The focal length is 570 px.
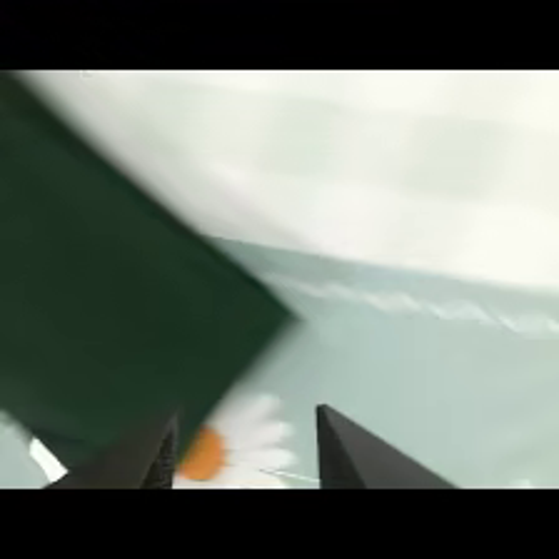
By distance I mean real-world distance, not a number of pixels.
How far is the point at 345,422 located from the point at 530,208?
0.175 m

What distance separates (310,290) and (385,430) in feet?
0.298

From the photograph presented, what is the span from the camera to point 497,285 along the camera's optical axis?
294 mm

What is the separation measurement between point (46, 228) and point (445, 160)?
231mm

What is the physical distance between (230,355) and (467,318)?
0.437 feet

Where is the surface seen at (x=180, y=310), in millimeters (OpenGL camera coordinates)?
(-37, 0, -338)

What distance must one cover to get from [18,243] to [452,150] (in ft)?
0.838

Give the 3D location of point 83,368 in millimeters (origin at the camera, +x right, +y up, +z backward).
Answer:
(-101, -36, -361)

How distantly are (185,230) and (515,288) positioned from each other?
0.181 m

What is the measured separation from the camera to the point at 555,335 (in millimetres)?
291

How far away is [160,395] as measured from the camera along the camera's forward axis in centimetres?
35.1

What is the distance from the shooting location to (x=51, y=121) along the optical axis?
0.345 metres

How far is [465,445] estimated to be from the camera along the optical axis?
1.036 ft

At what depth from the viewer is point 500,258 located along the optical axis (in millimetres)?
291

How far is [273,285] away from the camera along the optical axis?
0.329 metres

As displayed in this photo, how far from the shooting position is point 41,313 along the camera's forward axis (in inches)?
14.20

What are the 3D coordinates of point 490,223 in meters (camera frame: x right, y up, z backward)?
(0.125, 0.044, -0.289)

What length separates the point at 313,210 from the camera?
31.4 cm
